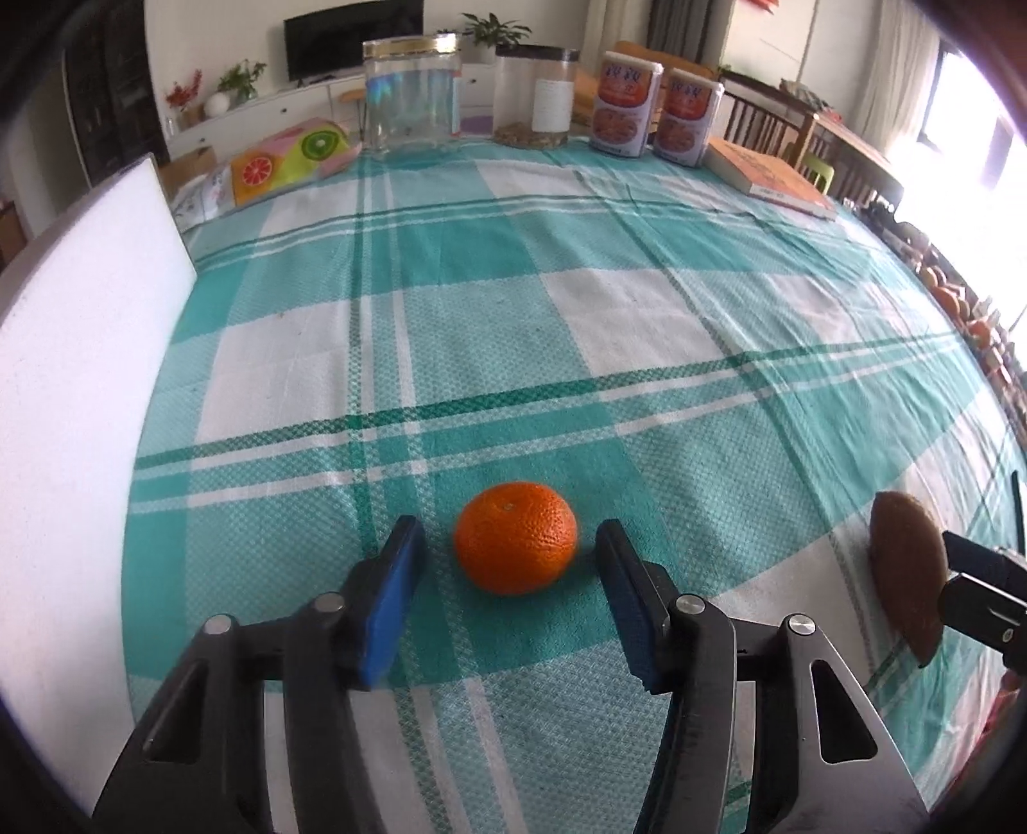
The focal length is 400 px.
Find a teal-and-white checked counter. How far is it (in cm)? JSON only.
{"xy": [630, 321], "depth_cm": 18.5}
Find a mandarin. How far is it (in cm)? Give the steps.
Location: (515, 537)
Opposite edges: (456, 556), (576, 520)
Size in pixels = sqrt((576 - 456)^2 + (556 - 520)^2) = 125 px
Physical size: about 3.4 cm
Distance = focal length * physical size / size in pixels = 400 * 3.4 / 125 = 10.9 cm
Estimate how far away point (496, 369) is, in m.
0.163
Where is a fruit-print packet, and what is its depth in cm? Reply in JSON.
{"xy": [289, 158], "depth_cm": 24.5}
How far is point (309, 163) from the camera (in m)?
0.253
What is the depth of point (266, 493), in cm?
12.6
